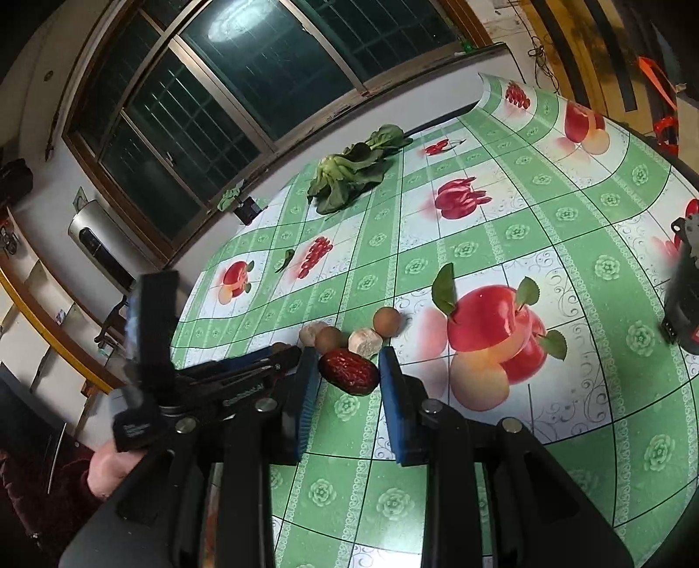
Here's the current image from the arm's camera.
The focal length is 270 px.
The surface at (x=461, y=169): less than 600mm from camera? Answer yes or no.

yes

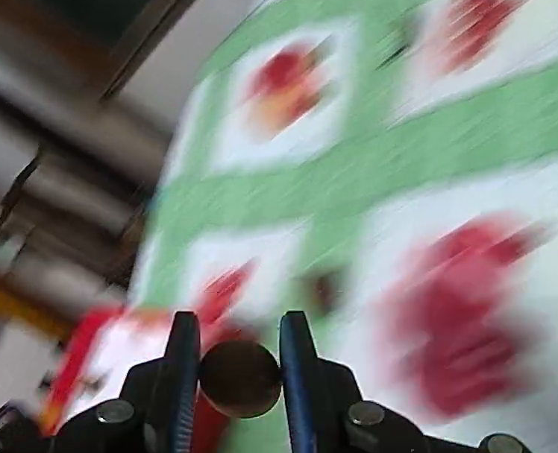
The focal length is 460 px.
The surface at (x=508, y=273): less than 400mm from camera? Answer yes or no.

yes

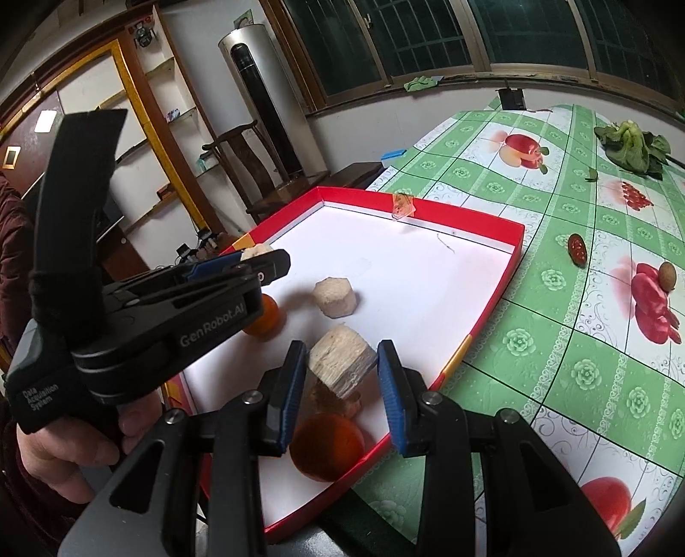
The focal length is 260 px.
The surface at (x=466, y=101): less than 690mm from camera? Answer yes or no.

no

